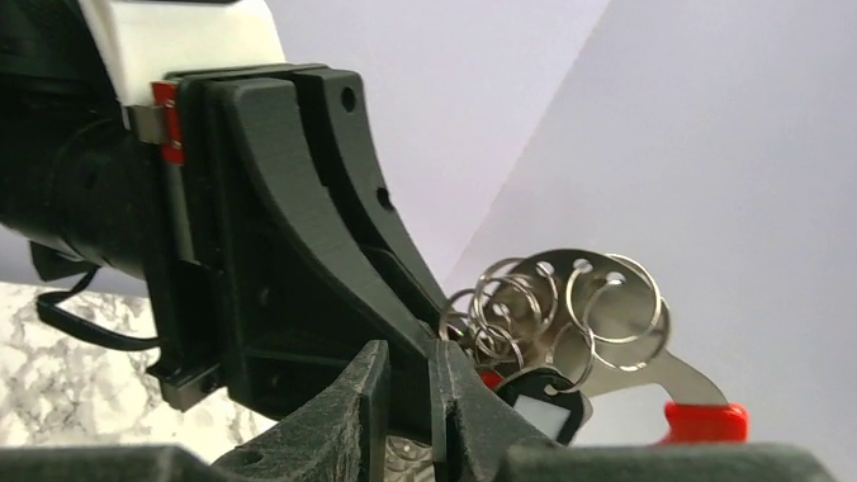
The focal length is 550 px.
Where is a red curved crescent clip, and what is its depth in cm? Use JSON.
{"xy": [702, 424], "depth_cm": 14.5}
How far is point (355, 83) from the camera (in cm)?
17.0
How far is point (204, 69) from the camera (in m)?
0.149
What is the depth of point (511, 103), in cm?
84.5
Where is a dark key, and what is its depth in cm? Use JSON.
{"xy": [557, 412], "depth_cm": 13.5}
